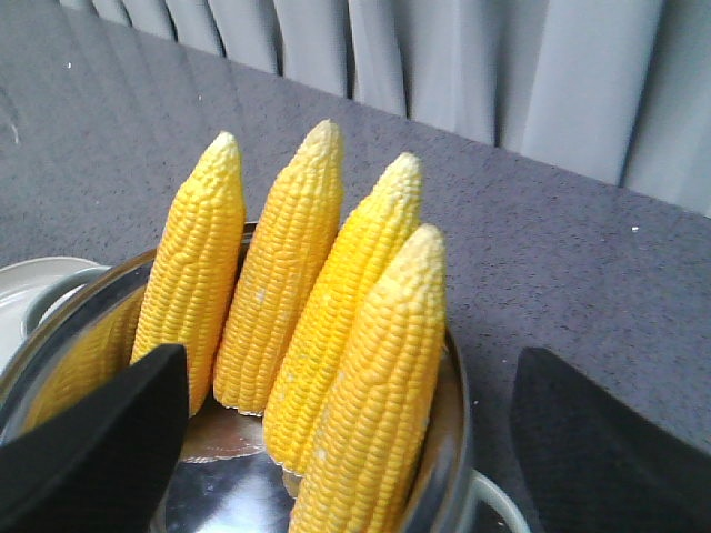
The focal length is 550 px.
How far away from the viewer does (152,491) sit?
9.8cm

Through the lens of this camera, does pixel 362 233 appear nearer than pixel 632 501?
No

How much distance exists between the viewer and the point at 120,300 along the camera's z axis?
12.91 inches

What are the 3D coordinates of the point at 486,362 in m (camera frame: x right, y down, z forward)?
(0.098, 0.084, 0.413)

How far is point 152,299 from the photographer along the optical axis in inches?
12.01

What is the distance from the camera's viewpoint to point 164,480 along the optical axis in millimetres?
104

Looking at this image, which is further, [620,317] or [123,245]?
[123,245]

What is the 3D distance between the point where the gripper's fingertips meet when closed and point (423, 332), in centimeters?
11.7

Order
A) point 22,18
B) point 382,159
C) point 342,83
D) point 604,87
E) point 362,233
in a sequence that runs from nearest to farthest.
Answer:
point 362,233, point 604,87, point 382,159, point 342,83, point 22,18

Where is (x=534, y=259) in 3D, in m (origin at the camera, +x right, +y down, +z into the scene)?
(0.156, 0.008, 0.480)

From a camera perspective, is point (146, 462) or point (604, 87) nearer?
point (146, 462)

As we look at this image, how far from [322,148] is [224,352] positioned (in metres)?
0.130

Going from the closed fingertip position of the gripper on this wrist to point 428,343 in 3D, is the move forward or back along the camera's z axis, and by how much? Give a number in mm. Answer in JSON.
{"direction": "forward", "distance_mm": 114}

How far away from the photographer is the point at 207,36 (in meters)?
0.836

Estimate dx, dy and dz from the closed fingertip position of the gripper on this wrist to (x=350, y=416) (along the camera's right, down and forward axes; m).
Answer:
(-0.002, 0.042, 0.119)

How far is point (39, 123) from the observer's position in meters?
0.764

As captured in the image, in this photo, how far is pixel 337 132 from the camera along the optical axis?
0.287 meters

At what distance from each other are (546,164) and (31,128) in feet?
2.190

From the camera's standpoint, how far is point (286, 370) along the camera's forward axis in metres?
0.295

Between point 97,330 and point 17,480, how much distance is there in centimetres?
27.5

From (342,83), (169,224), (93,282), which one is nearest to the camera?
(169,224)

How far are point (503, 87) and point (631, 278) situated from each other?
22.7 cm

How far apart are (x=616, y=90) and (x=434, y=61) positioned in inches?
7.84

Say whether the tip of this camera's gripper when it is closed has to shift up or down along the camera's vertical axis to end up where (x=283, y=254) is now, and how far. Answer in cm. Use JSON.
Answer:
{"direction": "up", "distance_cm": 2.7}

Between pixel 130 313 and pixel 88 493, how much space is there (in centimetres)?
27.7

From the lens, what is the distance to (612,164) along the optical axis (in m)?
0.521

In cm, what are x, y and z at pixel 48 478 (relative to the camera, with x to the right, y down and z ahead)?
(-3.7, 2.8, 6.7)
